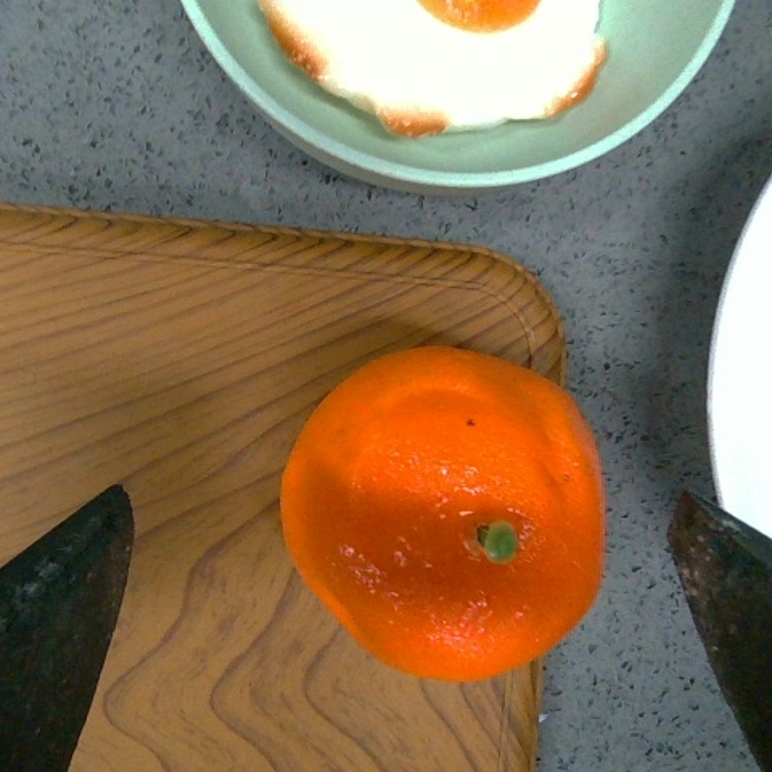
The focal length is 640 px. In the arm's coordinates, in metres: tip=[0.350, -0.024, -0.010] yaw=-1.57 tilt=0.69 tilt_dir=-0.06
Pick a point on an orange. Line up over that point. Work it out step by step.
Orange: at (441, 499)
Spot straight below the gripper: (379, 509)
Offset right in the image ≈ 0.012 m
Offset up in the image ≈ 0.003 m
Image right, in the arm's axes = (cos(yaw), sin(yaw)) = (cos(-1.57), sin(-1.57)) = (0.001, -1.000)
Image up, in the arm's axes = (-sin(yaw), cos(yaw)) = (1.000, 0.001)
Move = offset right × image right + offset up × image up = 0.012 × (0.001, -1.000) + 0.003 × (1.000, 0.001) = (0.003, -0.012) m
Target = tip + move = (0.350, -0.024) + (0.003, -0.012) = (0.353, -0.036) m
Distance to move = √(0.003² + (-0.012)²) = 0.012 m
Already lined up (within 0.02 m)? 0.012 < 0.02, so yes
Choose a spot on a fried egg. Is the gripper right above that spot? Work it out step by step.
Fried egg: at (435, 65)
Spot straight below the gripper: (379, 509)
Offset right in the image ≈ 0.017 m
Offset up in the image ≈ 0.119 m
Image right, in the arm's axes = (cos(yaw), sin(yaw)) = (cos(-1.57), sin(-1.57)) = (0.001, -1.000)
Image up, in the arm's axes = (-sin(yaw), cos(yaw)) = (1.000, 0.001)
Move = offset right × image right + offset up × image up = 0.017 × (0.001, -1.000) + 0.119 × (1.000, 0.001) = (0.119, -0.017) m
Target = tip + move = (0.350, -0.024) + (0.119, -0.017) = (0.469, -0.041) m
Distance to move = √(0.119² + (-0.017)²) = 0.120 m
Lined up (within 0.02 m)? 0.120 ≥ 0.02, so no
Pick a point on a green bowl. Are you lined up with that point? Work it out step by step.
Green bowl: at (645, 41)
Spot straight below the gripper: (379, 509)
Offset right in the image ≈ 0.070 m
Offset up in the image ≈ 0.122 m
Image right, in the arm's axes = (cos(yaw), sin(yaw)) = (cos(-1.57), sin(-1.57)) = (0.001, -1.000)
Image up, in the arm's axes = (-sin(yaw), cos(yaw)) = (1.000, 0.001)
Move = offset right × image right + offset up × image up = 0.070 × (0.001, -1.000) + 0.122 × (1.000, 0.001) = (0.122, -0.070) m
Target = tip + move = (0.350, -0.024) + (0.122, -0.070) = (0.472, -0.094) m
Distance to move = √(0.122² + (-0.070)²) = 0.141 m
Lined up (within 0.02 m)? 0.141 ≥ 0.02, so no
